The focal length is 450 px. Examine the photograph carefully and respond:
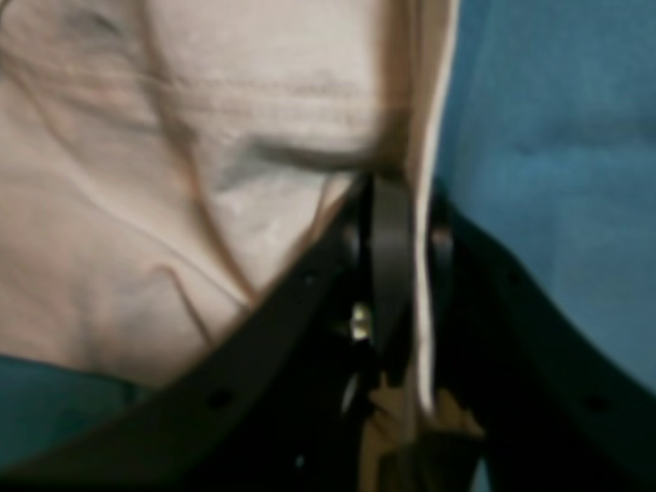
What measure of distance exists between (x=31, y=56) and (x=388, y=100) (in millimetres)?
87

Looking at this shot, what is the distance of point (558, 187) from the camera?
95 mm

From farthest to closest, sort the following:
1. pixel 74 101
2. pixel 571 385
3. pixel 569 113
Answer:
pixel 74 101 > pixel 569 113 > pixel 571 385

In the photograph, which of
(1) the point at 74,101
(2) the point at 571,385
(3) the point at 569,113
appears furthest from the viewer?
(1) the point at 74,101

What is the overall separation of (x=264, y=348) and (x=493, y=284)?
0.039 meters

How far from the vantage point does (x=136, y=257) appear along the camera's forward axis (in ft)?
0.427

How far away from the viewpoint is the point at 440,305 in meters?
0.089

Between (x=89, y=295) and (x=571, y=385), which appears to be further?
(x=89, y=295)

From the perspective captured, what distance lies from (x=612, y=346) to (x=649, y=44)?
0.068 metres

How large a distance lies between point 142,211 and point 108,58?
0.038 metres

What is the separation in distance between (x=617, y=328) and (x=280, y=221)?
85 millimetres

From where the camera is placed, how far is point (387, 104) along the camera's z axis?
0.333 feet

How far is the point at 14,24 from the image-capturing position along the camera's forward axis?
0.119 meters

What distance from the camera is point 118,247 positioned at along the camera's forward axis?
0.427 ft

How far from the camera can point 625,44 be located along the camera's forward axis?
0.279 ft

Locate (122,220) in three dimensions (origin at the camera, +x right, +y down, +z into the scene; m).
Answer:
(-0.053, -0.007, 0.130)

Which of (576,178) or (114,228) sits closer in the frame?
(576,178)

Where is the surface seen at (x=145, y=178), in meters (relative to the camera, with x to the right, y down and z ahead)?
(-0.045, -0.017, 0.126)

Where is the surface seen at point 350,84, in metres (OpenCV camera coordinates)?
(0.005, -0.036, 0.101)

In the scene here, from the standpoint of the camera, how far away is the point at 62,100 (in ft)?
0.406

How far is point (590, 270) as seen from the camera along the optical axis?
0.316 ft

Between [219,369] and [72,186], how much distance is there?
87 mm
